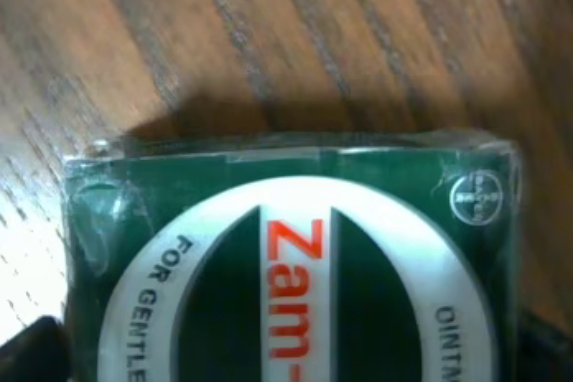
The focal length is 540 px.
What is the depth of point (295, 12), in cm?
9.4
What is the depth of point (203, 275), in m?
0.070
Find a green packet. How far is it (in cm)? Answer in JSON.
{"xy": [293, 259], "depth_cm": 7.0}
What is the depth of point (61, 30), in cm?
9.5
